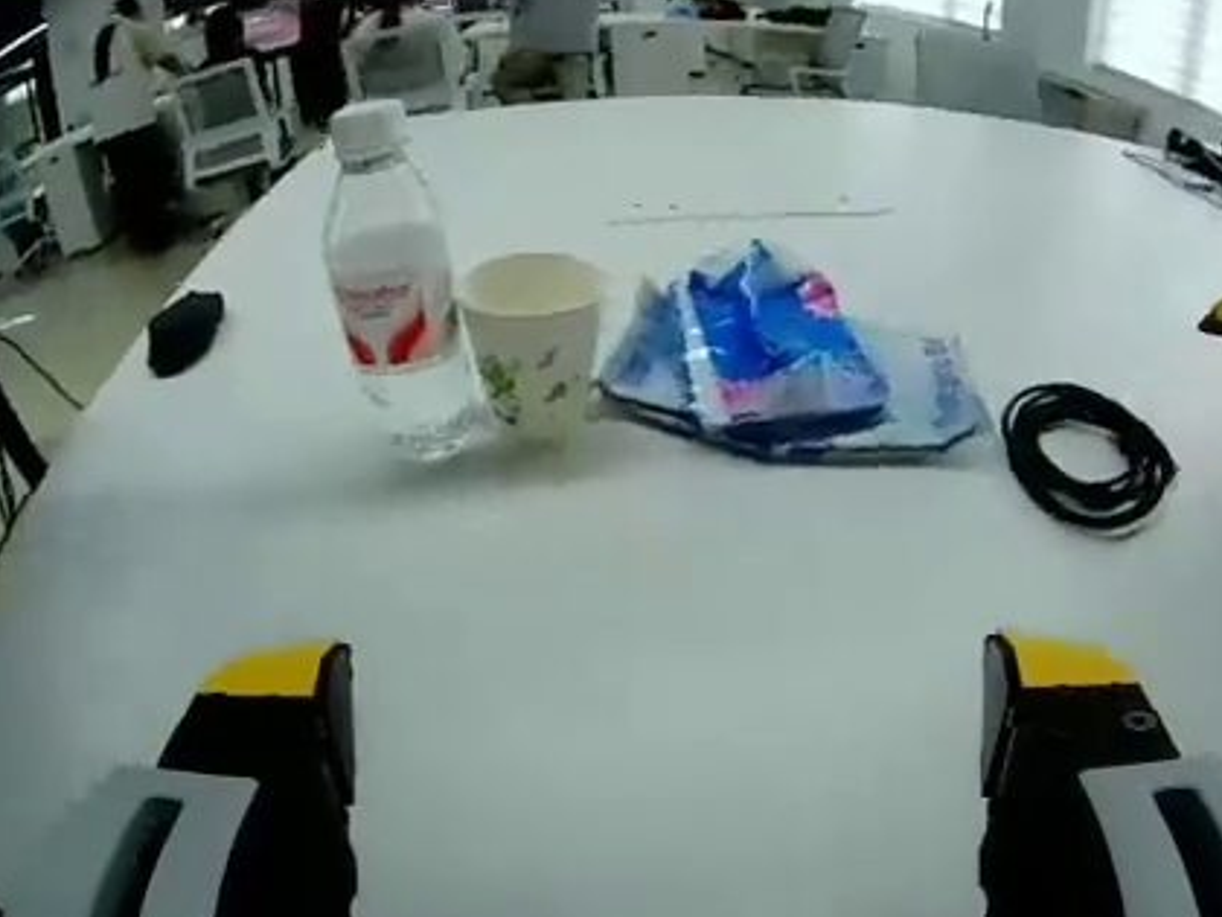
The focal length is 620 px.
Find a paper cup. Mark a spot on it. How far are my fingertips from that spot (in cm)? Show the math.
Where the fingertips would meet: at (656, 612), depth: about 12.4 cm
Paper cup: at (533, 344), depth: about 27.3 cm
Ahead = object depth - fingertip depth = 27.3 - 12.4 = 14.9 cm
Right of the fingertips: about -5.8 cm
Down from the fingertips: about -6.4 cm
Total distance = sqrt(ahead^2 + right^2 + down^2) = sqrt(14.9^2 + (-5.8)^2 + (-6.4)^2) = 17.2 cm
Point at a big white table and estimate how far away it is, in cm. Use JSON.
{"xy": [676, 641], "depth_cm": 22.7}
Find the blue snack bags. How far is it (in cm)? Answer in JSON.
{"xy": [781, 362], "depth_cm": 32.2}
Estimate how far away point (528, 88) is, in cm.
264.0
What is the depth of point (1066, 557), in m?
0.250
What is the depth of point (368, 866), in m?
0.140
